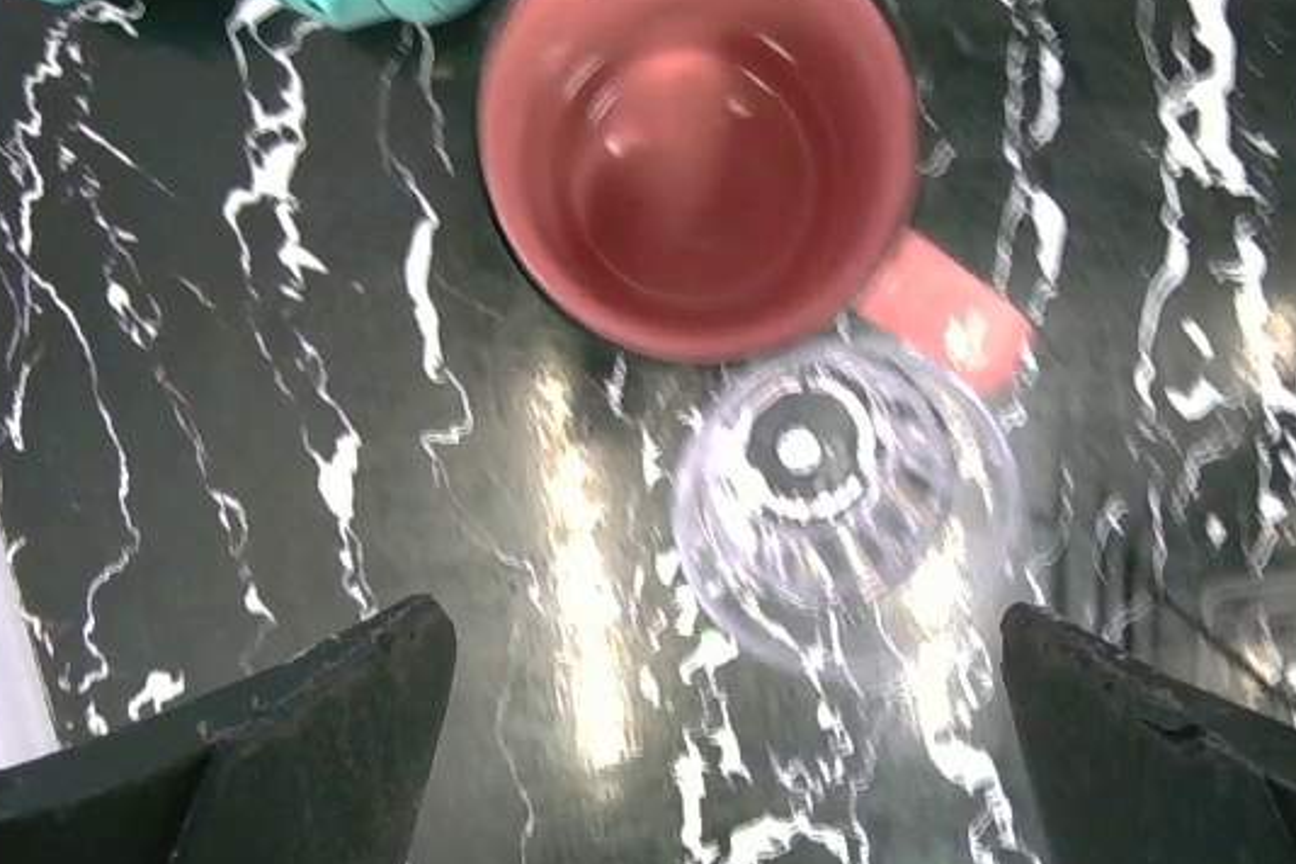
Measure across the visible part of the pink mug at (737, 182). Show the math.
Real span ≈ 8.1 cm
Opposite edges: (532, 277), (913, 102)
Span in the image = sqrt((913 - 532)^2 + (277 - 102)^2) = 419 px
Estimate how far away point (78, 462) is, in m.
0.302
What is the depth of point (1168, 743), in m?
0.094
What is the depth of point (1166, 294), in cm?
30.9
